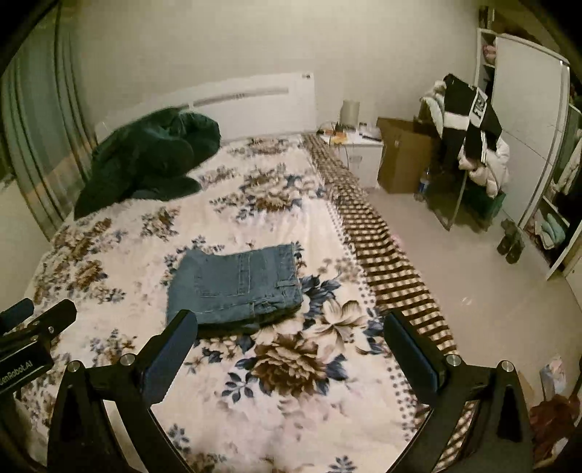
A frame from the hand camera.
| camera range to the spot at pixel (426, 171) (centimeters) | 155.6 |
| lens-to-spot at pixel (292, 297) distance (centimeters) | 46.9 |
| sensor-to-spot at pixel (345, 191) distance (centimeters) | 88.6 |
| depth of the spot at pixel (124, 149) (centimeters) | 84.1 |
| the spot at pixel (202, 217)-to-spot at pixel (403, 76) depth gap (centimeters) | 51.8 |
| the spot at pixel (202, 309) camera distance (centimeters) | 45.2 |
